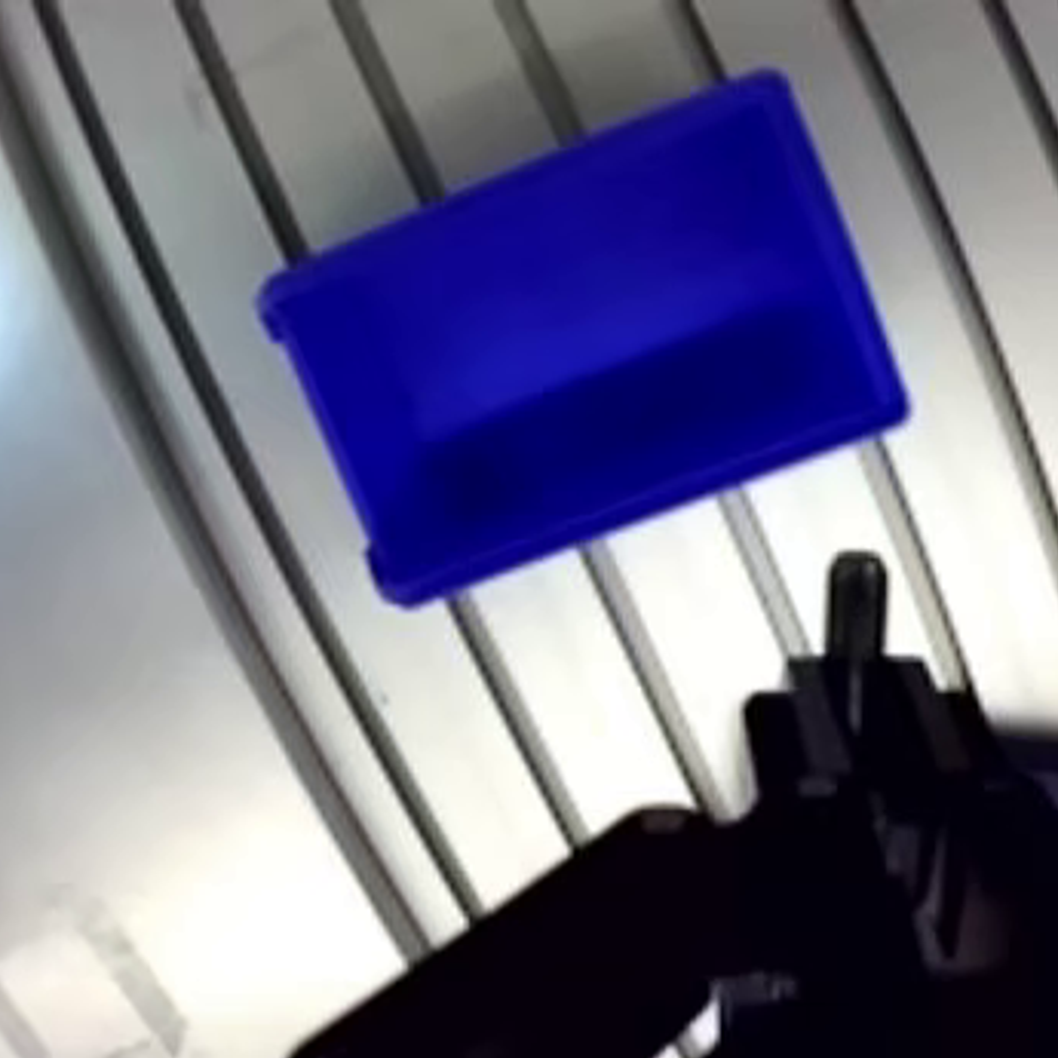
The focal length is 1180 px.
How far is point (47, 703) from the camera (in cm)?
40.3
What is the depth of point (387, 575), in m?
0.35
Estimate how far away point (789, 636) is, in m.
0.41
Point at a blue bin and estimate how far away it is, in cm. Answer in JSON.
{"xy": [587, 341], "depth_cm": 37.8}
